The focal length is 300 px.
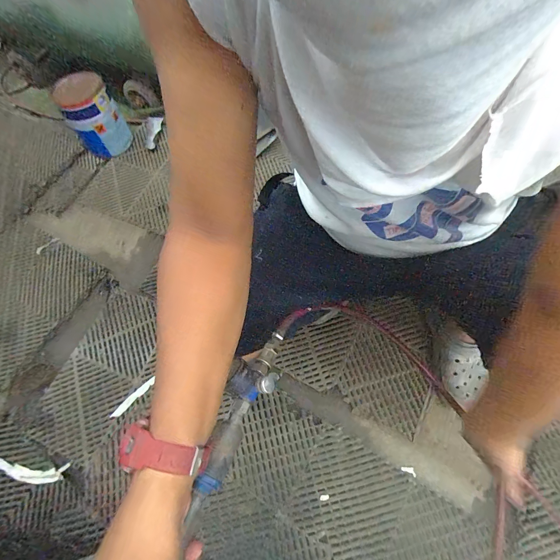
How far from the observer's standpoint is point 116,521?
9.64 inches

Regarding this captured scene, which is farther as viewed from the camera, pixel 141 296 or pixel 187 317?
pixel 141 296

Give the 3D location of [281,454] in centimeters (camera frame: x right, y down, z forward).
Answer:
(0.3, 38.5, 66.5)

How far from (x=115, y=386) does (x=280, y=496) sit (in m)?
0.467

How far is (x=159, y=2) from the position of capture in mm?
196

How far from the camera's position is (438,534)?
0.590 metres

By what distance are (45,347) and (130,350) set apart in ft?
0.771

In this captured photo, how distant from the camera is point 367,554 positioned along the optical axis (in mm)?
583

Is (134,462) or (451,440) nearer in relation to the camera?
(134,462)

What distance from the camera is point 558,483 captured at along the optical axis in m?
0.600

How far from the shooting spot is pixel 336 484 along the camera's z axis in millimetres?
632

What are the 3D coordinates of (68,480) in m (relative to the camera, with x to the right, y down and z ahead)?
(-0.458, 0.434, 0.653)

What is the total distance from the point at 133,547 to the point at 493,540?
2.280 ft

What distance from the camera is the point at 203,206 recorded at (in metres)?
0.292

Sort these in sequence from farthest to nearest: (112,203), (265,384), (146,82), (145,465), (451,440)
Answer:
1. (146,82)
2. (112,203)
3. (451,440)
4. (265,384)
5. (145,465)

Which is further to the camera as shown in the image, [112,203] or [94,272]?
[112,203]

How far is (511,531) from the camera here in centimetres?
58.1

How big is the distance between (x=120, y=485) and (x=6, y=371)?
1.466 feet

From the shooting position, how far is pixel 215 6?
0.610 feet

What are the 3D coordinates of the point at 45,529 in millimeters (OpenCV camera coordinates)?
(-470, 500, 604)

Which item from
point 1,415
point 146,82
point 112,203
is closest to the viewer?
point 1,415

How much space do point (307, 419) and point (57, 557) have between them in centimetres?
53.5

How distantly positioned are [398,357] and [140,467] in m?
0.634
